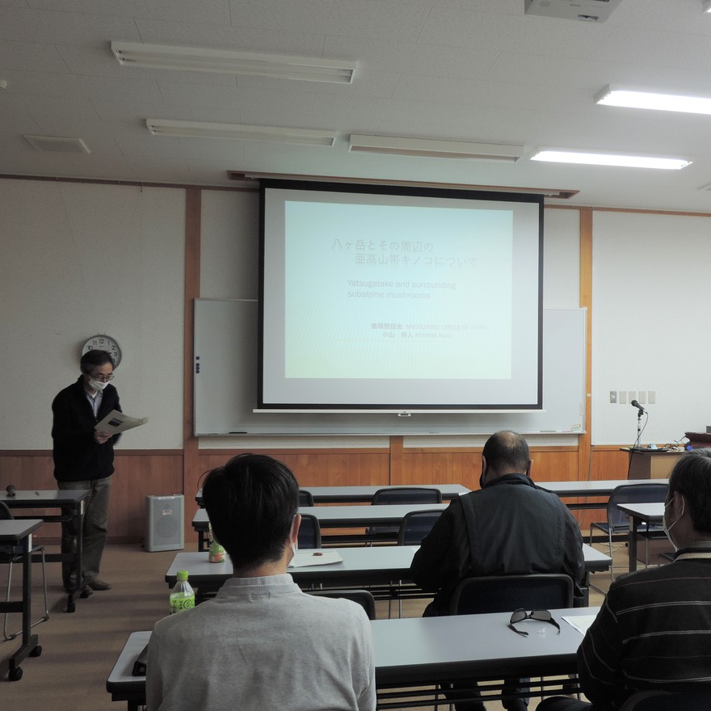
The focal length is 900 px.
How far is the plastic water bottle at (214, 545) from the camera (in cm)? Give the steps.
Endpoints: (212, 529), (212, 563)
Actual size ~ 13.8 cm
Size in the image = 563 - 529 = 34 px
Depth = focal length * actual size / size in the image = 900 * 13.8 / 34 = 365.3 cm
